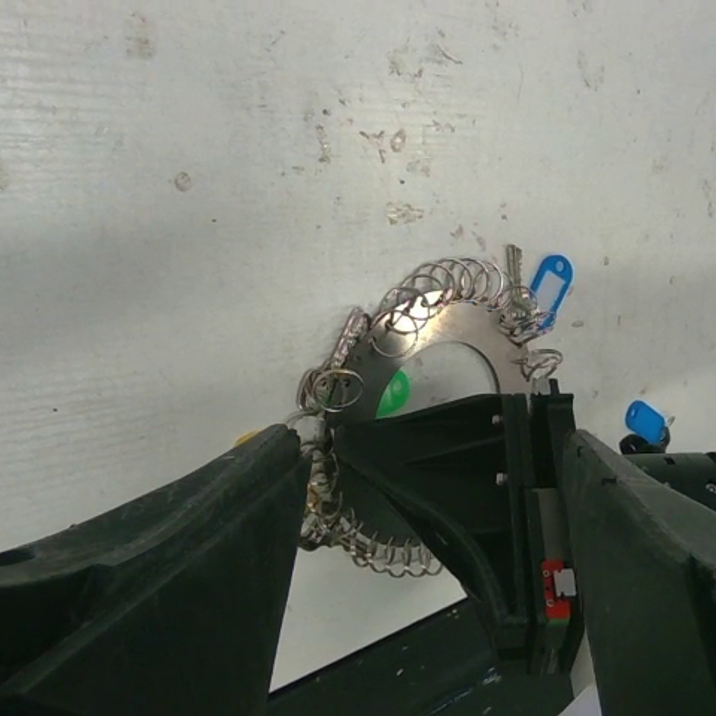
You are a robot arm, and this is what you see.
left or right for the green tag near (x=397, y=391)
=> left
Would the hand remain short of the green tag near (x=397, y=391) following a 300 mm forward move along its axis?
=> nope
